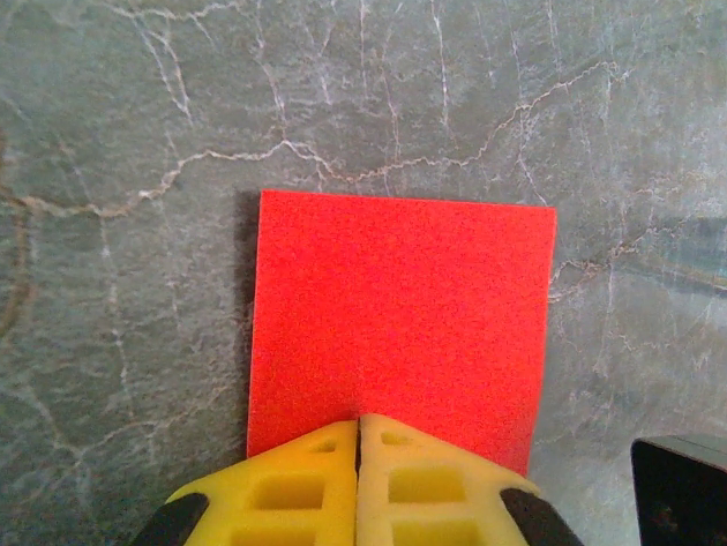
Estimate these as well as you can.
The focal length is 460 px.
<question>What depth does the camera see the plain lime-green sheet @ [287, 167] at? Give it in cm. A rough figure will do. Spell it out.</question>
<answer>Not visible.</answer>
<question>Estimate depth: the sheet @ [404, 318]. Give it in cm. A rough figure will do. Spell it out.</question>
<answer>Ten centimetres.</answer>
